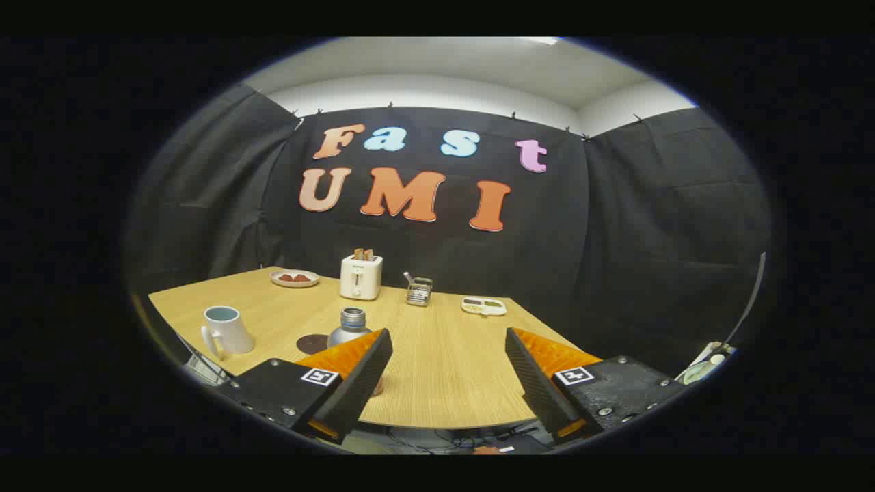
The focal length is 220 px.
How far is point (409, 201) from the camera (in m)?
1.007
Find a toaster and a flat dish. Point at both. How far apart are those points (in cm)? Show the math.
Toaster: pixel (361, 276), depth ≈ 71.0 cm
Flat dish: pixel (484, 306), depth ≈ 80.8 cm
Difference across the image ≈ 45.9 cm
Depth difference = 80.8 - 71.0 = 9.8 cm
Total distance = √(difference across the image² + depth difference²) = √(45.9² + 9.8²) = 46.9 cm
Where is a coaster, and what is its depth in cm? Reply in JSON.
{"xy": [312, 343], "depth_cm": 36.0}
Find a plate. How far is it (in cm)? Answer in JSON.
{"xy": [294, 277], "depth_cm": 74.2}
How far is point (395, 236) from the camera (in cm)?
101.1
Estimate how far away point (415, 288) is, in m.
0.764
